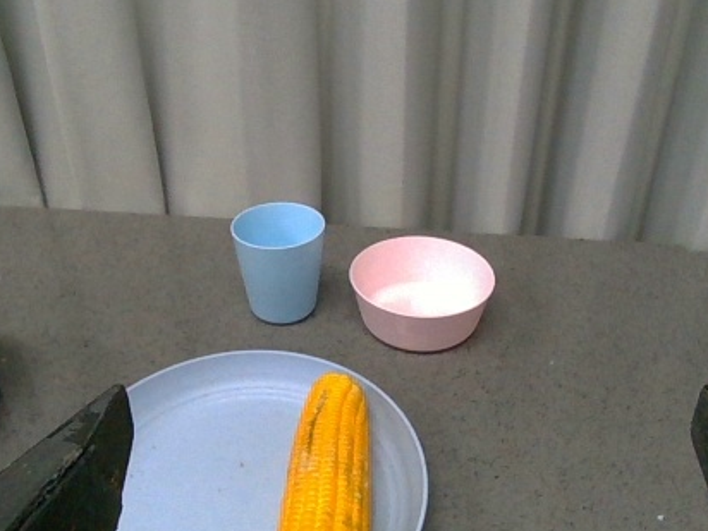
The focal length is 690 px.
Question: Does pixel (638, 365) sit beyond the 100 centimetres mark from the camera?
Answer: No

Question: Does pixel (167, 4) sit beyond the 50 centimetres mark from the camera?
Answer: Yes

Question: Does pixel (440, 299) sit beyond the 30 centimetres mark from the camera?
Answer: Yes

